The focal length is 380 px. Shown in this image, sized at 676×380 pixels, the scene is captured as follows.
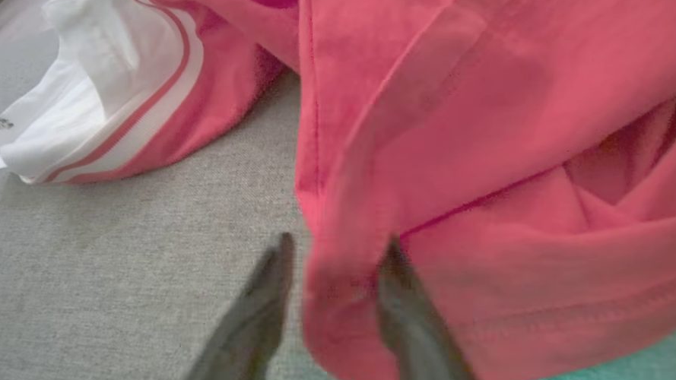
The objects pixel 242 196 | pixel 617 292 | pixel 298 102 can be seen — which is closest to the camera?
pixel 617 292

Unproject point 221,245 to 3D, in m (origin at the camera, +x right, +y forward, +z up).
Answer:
(-0.042, 0.132, -0.020)

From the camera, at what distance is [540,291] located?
9.1 centimetres

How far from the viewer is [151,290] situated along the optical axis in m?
0.129

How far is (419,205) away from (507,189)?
2.5 centimetres

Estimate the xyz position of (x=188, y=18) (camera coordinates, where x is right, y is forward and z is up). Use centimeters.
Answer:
(-6.3, 15.8, 7.2)

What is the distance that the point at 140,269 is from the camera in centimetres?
13.5

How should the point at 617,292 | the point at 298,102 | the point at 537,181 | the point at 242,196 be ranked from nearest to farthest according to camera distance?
the point at 617,292 < the point at 537,181 < the point at 242,196 < the point at 298,102

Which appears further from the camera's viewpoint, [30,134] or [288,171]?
[30,134]

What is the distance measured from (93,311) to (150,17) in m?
0.119

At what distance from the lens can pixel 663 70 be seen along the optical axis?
0.333 ft

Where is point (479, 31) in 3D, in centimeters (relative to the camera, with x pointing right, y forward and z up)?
(3.9, 10.8, 4.4)

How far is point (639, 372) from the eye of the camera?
0.087 m

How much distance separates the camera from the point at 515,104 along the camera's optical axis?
10.8 centimetres

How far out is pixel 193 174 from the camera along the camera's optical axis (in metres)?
0.157

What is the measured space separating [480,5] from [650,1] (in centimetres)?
4.9

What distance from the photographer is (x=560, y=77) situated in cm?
10.9

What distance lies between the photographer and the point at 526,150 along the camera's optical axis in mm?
105

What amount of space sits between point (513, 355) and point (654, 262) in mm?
39

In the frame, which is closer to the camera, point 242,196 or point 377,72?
point 377,72

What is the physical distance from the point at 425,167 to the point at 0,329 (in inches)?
6.71

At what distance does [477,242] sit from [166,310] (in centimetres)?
10.2

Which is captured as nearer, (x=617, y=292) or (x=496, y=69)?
(x=617, y=292)
